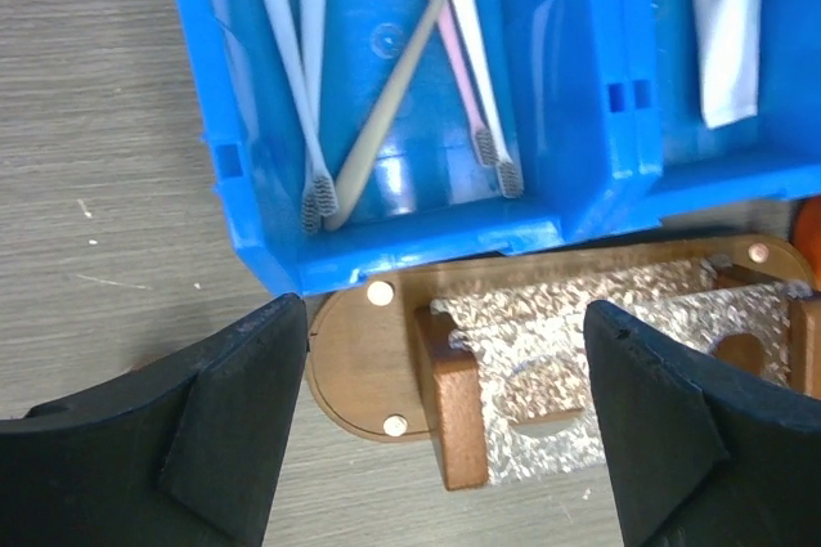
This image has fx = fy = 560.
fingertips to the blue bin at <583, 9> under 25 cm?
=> Yes.
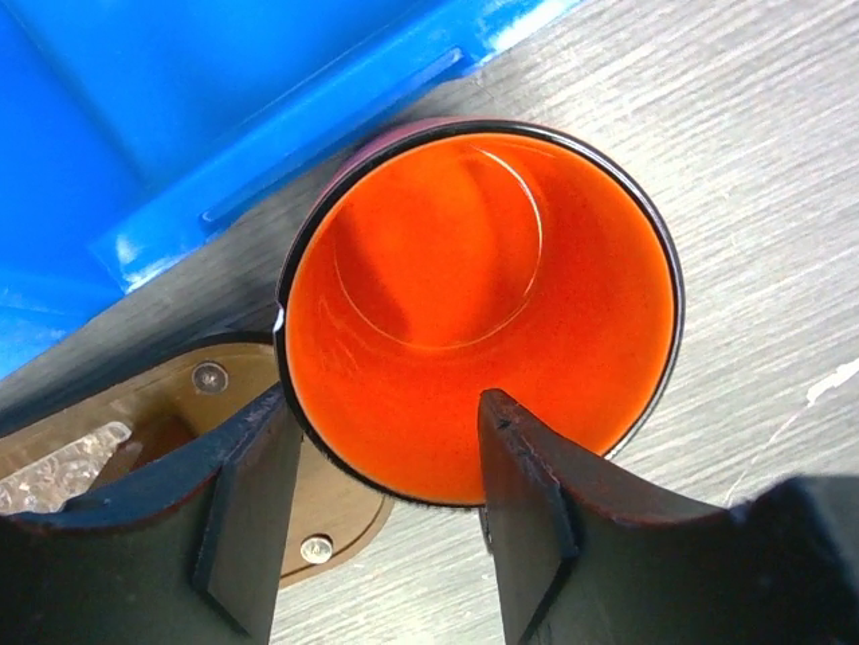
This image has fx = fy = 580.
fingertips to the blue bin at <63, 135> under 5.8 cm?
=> No.
